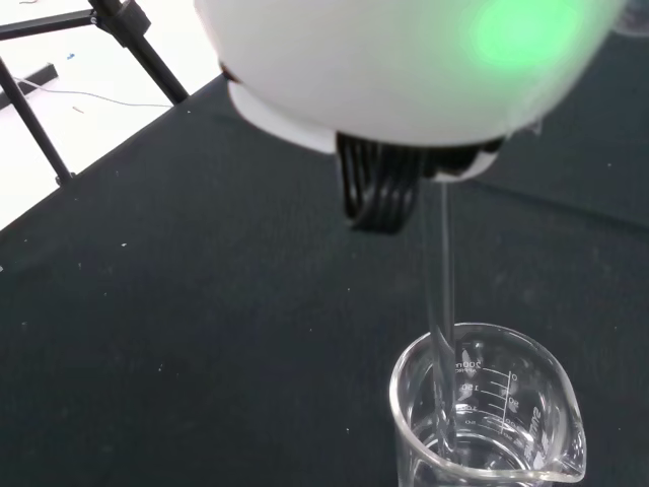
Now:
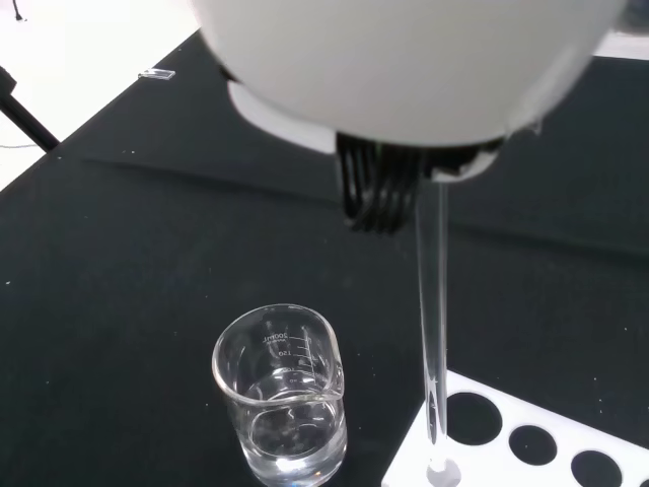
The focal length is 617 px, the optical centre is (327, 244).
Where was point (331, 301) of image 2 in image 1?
[508, 317]
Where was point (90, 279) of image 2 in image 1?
[215, 252]
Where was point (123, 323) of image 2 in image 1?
[249, 309]
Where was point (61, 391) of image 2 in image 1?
[174, 383]
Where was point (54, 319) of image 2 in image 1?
[171, 294]
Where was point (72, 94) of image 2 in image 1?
[191, 58]
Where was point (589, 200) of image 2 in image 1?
out of view
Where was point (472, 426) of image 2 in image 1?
out of view
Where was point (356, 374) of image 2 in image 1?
hidden
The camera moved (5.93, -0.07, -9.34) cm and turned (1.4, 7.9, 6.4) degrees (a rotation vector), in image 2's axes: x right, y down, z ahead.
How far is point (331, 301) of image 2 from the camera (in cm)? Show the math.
Same point in image 1: (508, 317)
Lens distortion: small
Corrected for the turn = (508, 317) rotated by (-1.4, -7.9, -6.4) degrees = (427, 314)
Disparity in x = 427 − 331 = 96 px
Pixels from centre = 427 − 327 = 100 px
Depth = (focal length × move right − pixels from centre × move ahead) / disparity = (617 × 5.93 − 100 × (-9.34)) / 96 = (3658.81 − (-934)) / 96 = 4592.81 / 96 = 47.8 cm
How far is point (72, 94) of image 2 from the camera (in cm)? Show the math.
Same point in image 1: (191, 58)
Lens distortion: small
Corrected for the turn = (191, 58) rotated by (-1.4, -7.9, -6.4) degrees = (80, 88)
Disparity in x = 80 − 72 = 8 px, too small to triangulate
Depth ≈ 227.2 cm
